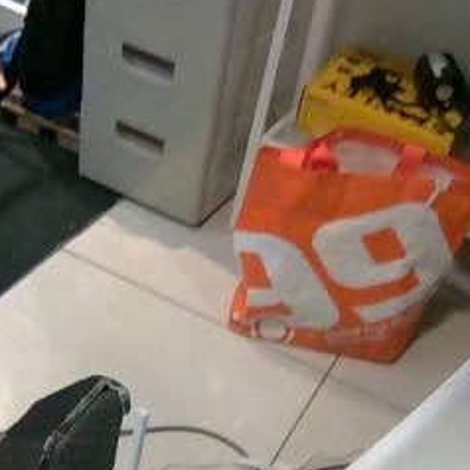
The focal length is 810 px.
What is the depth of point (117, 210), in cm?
130.8
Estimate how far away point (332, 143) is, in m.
1.103
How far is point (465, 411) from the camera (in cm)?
58.2
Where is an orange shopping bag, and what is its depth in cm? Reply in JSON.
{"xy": [356, 222], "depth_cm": 106.4}
